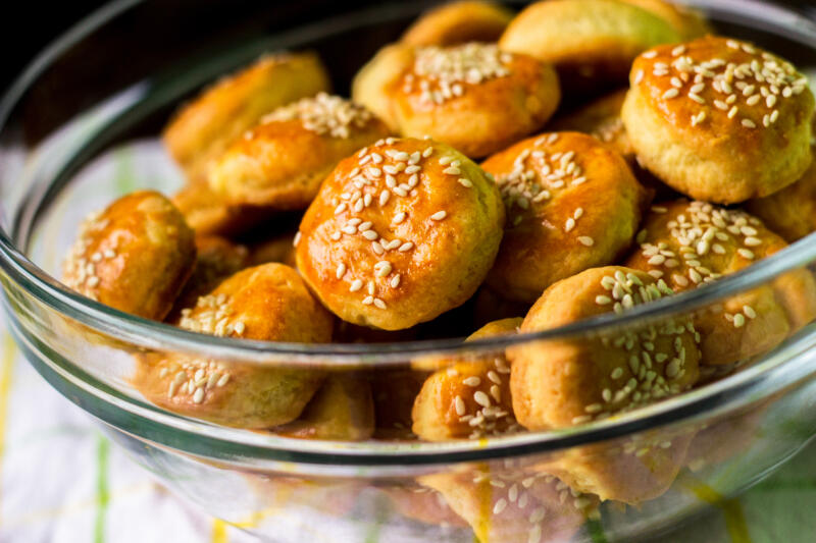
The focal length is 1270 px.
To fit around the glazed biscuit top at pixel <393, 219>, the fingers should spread 4.0 cm.
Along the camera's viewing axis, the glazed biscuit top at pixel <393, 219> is 25.0 cm out.
